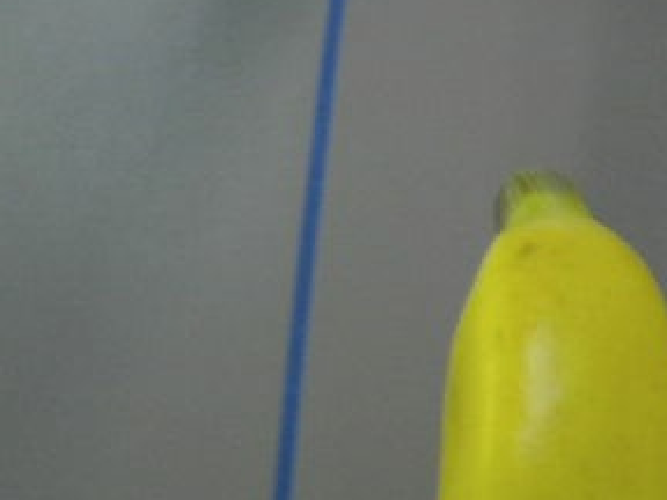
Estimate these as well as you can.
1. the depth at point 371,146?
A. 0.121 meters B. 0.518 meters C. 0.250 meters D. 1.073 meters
B
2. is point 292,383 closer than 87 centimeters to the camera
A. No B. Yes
B
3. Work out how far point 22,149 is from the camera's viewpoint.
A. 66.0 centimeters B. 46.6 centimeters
A
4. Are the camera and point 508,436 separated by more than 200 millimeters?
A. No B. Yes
A
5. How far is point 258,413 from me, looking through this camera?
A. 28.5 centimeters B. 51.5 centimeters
B
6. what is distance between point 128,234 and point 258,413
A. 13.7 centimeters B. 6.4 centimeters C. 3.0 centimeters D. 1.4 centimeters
A
